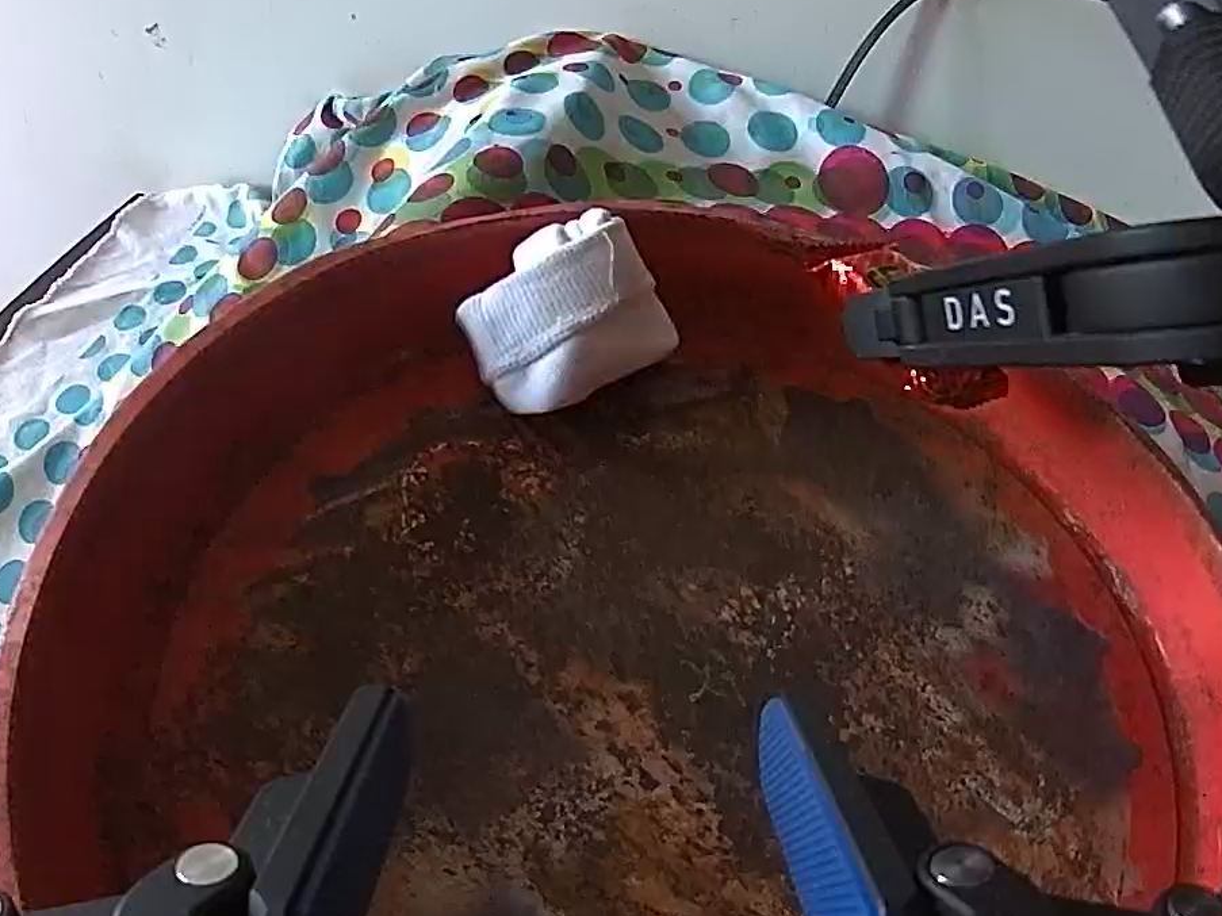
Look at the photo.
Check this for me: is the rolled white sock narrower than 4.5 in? Yes.
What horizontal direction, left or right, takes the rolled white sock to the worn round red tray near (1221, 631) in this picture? right
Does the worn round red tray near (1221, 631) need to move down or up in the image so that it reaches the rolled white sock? up
